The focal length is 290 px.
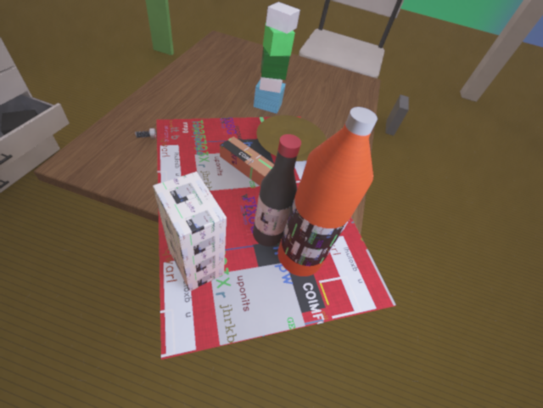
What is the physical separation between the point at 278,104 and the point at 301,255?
1.645 feet

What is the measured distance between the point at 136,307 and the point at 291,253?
82.9cm

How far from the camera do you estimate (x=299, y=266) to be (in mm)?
502

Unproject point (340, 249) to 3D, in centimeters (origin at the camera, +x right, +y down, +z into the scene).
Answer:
(13.8, 9.0, 57.8)

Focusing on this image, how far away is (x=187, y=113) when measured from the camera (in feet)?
2.560

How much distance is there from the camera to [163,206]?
37.8 centimetres

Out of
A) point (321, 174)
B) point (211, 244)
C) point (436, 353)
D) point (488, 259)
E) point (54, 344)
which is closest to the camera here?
point (321, 174)

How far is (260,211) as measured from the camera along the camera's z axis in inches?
19.47

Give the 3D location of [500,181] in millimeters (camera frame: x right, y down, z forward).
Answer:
(1458, -143, 1853)

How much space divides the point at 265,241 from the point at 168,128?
1.325ft

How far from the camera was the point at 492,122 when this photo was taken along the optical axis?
2322 mm

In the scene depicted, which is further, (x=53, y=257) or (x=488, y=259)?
(x=488, y=259)

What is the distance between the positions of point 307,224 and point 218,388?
80.3cm

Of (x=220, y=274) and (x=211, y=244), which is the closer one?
(x=211, y=244)

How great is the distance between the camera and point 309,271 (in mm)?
516

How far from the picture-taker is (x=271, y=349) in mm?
1036

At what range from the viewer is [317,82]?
996mm
